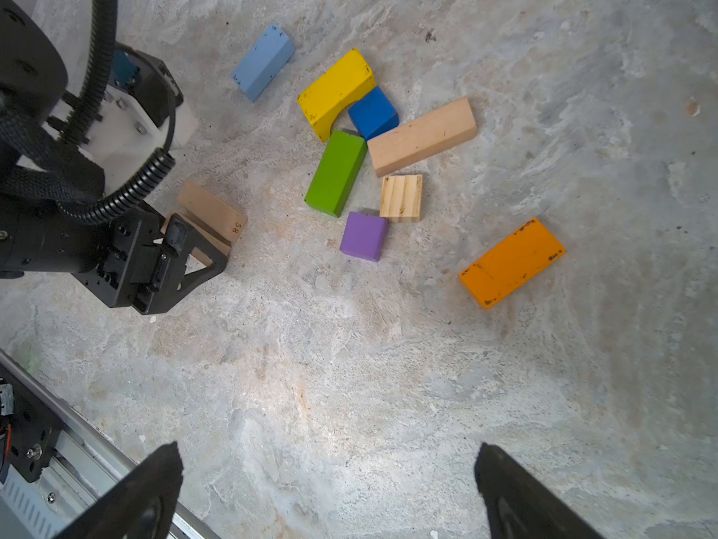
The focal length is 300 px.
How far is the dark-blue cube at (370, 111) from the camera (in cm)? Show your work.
True size ~ 3.3 cm
Edges: (362, 98), (384, 132)
Size in the image = sqrt((384 - 362)**2 + (132 - 98)**2) = 40 px
Distance = focal length * true size / size in the image = 300 * 3.3 / 40 = 24.8 cm
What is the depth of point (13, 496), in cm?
35.2
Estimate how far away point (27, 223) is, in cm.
15.9
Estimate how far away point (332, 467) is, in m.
0.24
